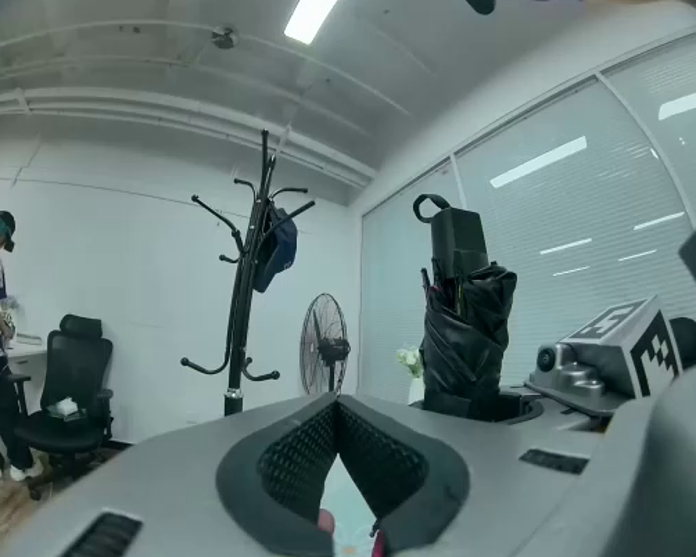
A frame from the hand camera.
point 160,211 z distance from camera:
146.4 cm.
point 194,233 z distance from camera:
161.0 cm.
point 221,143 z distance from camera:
187.8 cm.
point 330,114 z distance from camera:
196.3 cm.
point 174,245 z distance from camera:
149.1 cm.
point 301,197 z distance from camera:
228.3 cm.
